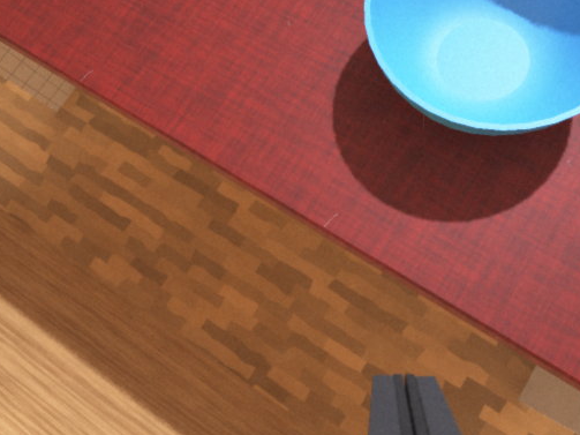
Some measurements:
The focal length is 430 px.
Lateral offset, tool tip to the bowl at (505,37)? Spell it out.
eight centimetres right

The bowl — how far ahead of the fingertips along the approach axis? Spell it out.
nineteen centimetres

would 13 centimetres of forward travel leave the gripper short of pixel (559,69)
yep

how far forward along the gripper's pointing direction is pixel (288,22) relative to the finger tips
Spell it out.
twenty-one centimetres

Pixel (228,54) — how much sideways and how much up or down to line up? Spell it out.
ten centimetres left, then thirteen centimetres up

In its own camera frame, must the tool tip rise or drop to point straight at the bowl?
up

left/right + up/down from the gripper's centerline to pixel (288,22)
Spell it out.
six centimetres left, then fifteen centimetres up

